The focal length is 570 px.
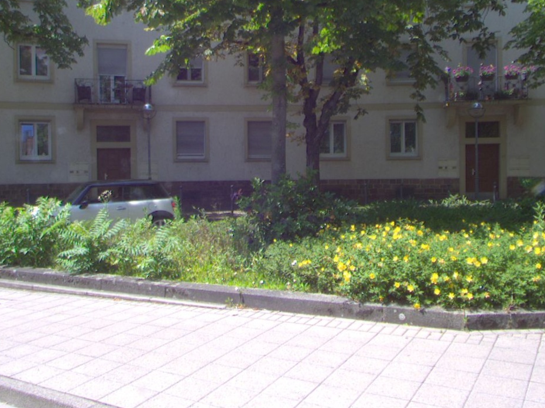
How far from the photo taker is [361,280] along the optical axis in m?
5.47

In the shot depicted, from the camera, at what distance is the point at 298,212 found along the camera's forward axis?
25.7 ft

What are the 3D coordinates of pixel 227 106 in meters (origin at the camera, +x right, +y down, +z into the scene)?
(-1.92, -3.95, 23.92)

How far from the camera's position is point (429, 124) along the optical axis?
2453cm

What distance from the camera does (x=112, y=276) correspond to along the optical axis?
7140mm

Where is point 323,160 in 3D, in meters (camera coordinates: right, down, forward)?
(2.11, -1.78, 24.54)

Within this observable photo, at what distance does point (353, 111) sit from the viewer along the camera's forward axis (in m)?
24.6

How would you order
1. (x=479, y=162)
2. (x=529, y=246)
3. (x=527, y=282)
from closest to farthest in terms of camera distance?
(x=527, y=282), (x=529, y=246), (x=479, y=162)

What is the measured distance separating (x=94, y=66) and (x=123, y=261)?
52.9 feet

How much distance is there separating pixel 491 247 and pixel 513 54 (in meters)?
20.7

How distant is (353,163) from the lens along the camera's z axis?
2465 cm

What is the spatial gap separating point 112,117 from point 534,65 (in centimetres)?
1541

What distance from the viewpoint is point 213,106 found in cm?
2381

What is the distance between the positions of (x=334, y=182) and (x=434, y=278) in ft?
64.0

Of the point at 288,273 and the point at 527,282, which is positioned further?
the point at 288,273

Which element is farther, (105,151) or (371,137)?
(371,137)

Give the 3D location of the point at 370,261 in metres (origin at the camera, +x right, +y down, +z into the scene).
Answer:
(0.96, 0.55, 5.79)

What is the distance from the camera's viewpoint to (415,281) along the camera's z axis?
5.35 m

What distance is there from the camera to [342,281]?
5926 millimetres

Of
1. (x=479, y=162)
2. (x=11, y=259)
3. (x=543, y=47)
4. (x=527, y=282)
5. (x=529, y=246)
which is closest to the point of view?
(x=527, y=282)

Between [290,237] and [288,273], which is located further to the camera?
[290,237]

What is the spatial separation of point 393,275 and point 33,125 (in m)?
19.8

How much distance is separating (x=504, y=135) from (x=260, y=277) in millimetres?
20454
